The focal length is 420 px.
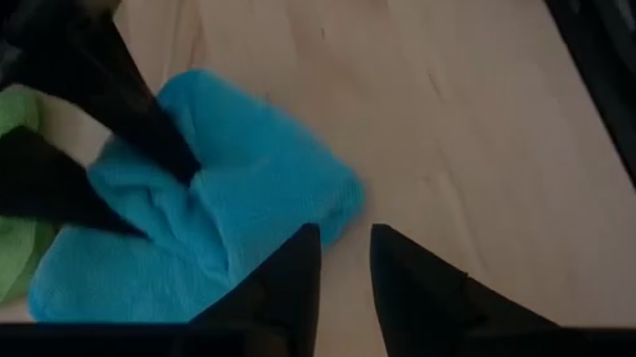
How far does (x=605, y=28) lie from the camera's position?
15.6 centimetres

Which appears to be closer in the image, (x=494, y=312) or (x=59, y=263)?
(x=494, y=312)

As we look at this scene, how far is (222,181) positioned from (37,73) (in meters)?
0.071

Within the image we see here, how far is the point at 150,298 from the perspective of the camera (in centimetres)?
18.2

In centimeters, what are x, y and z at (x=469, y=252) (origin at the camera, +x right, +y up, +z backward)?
(5.7, -2.8, -15.8)

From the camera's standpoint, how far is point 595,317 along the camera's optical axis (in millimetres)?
141

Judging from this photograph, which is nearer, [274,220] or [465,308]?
[465,308]

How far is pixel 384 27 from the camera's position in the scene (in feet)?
0.613

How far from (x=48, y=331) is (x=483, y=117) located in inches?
6.40

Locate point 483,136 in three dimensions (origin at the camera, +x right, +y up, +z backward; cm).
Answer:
(6.5, 1.7, -16.4)

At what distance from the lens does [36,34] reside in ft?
0.402

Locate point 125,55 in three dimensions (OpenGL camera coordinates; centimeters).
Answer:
(-7.8, 5.0, -16.6)

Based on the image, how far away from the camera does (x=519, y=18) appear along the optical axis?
168mm

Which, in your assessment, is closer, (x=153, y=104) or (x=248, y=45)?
(x=153, y=104)

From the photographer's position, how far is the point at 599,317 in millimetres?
141

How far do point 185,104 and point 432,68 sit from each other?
10.5 cm

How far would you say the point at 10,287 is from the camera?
0.736 ft

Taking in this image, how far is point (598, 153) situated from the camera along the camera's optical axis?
0.150 m

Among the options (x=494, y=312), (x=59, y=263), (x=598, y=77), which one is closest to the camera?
(x=494, y=312)

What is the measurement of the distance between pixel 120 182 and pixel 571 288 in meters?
0.176

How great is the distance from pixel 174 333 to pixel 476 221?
144mm

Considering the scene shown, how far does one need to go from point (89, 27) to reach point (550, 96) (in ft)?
0.567

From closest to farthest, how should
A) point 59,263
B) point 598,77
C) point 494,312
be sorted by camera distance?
1. point 494,312
2. point 598,77
3. point 59,263
